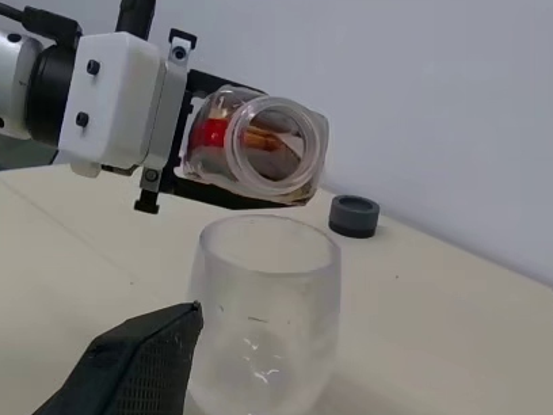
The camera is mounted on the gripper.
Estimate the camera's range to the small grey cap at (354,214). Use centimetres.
64.1cm or so.
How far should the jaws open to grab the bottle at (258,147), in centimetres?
Maybe 5.5cm.
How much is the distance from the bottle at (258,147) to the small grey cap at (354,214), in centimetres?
It comes to 43.3cm.
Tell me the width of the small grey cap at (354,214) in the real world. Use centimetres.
Maybe 5.6cm.
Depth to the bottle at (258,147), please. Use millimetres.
213mm, roughly.
